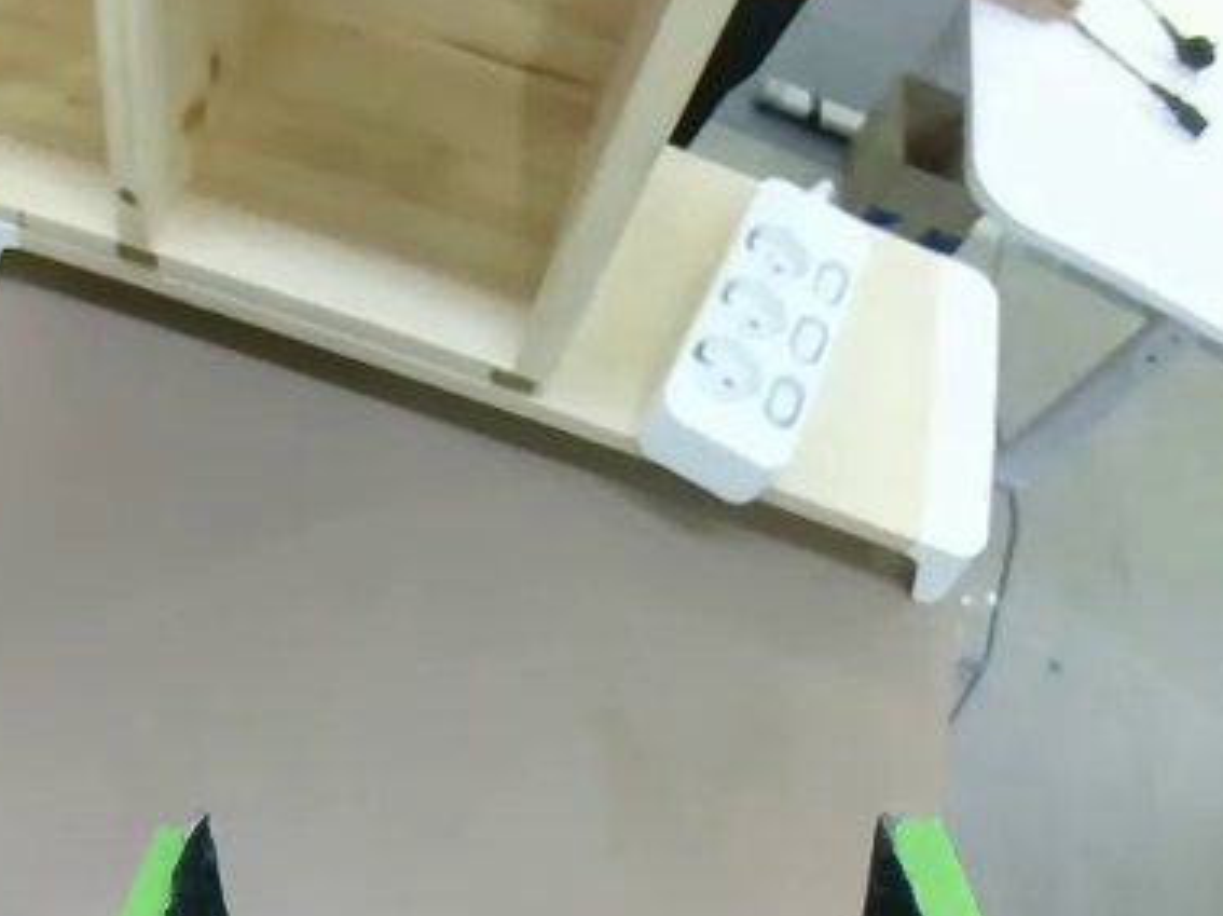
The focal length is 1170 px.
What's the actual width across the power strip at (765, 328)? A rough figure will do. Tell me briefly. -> Width-wise, the power strip at (765, 328) comes in at 3 in.
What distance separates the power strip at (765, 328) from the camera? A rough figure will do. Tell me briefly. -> From where the picture was taken, the power strip at (765, 328) is about 22 in away.
